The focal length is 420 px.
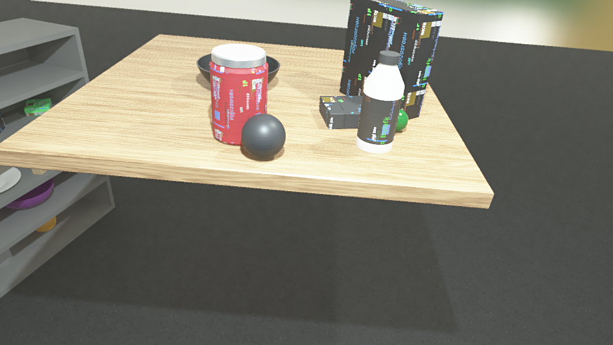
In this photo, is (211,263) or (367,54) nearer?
(367,54)

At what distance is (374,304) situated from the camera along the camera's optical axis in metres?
1.419

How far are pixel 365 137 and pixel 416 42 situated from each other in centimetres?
19.2

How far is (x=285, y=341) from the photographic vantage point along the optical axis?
1.273m

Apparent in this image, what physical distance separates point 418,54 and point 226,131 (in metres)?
0.356

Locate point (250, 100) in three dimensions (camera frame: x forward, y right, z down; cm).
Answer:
(61.7, -8.3, -10.6)

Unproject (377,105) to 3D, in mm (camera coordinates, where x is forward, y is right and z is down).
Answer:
(629, 108, -101)

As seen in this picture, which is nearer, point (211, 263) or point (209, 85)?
point (209, 85)

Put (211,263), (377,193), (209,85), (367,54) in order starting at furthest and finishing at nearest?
(211,263) → (209,85) → (367,54) → (377,193)

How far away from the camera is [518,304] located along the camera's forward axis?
57.88 inches

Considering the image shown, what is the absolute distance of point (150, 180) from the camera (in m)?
1.955

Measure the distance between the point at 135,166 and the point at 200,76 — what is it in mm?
373

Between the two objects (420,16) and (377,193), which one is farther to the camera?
(420,16)

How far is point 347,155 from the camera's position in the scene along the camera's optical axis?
0.656 m

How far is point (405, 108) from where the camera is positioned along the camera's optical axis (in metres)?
0.770

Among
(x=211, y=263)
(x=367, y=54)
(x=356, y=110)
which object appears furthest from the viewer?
(x=211, y=263)

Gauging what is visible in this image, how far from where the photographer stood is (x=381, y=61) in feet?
2.013

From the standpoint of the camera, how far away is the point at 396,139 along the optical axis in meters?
0.716

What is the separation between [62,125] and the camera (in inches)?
26.40

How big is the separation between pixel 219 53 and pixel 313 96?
29.5 cm

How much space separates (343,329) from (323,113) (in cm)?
83.1

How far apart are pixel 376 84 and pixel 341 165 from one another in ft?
0.433

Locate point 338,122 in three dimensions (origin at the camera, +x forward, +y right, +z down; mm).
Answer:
(728, 56, -87)
